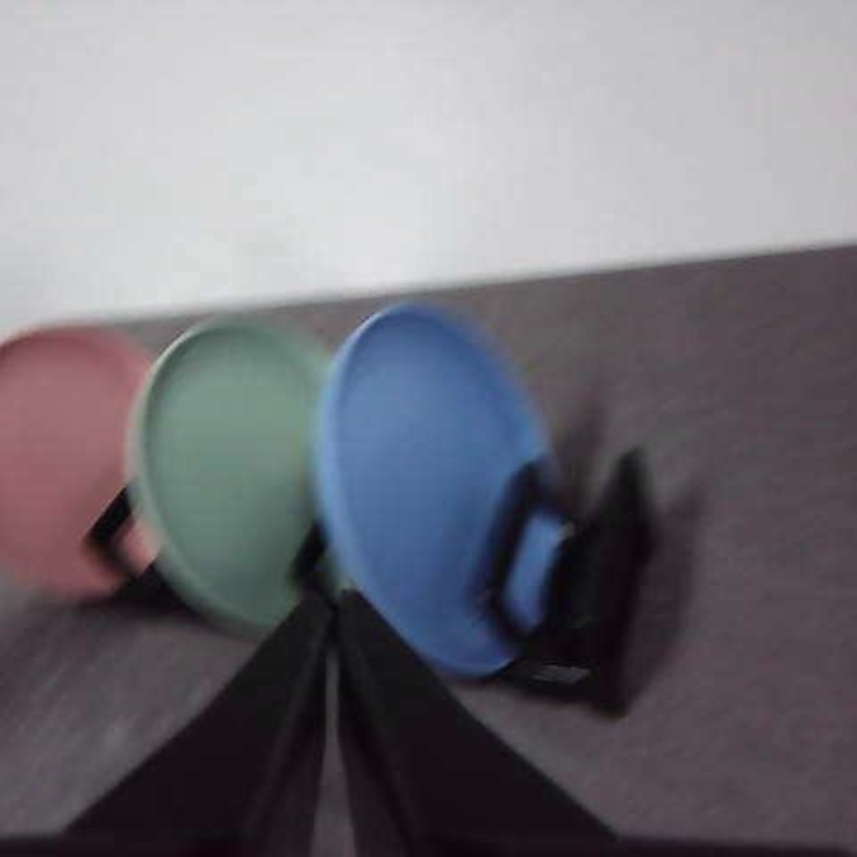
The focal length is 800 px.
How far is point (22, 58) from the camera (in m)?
0.831
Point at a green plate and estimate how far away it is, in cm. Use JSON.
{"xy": [225, 411], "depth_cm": 49.7}
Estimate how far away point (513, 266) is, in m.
0.774
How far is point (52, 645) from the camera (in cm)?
59.4
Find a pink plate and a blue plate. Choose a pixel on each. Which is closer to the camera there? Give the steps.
Pink plate: pixel (34, 424), depth ~ 58.0 cm
Blue plate: pixel (427, 436), depth ~ 45.6 cm
Compare the depths: 45.6 < 58.0
Closer to the camera: blue plate
